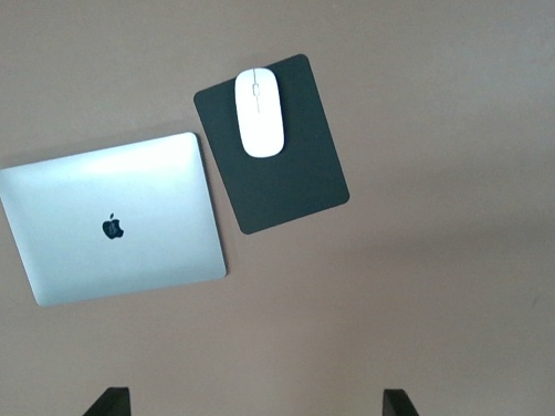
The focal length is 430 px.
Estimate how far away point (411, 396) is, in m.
0.69
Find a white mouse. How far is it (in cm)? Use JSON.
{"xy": [259, 108], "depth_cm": 56.3}
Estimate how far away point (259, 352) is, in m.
0.68
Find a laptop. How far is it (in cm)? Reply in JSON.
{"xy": [108, 221], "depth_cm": 62.3}
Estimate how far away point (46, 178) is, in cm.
61.2
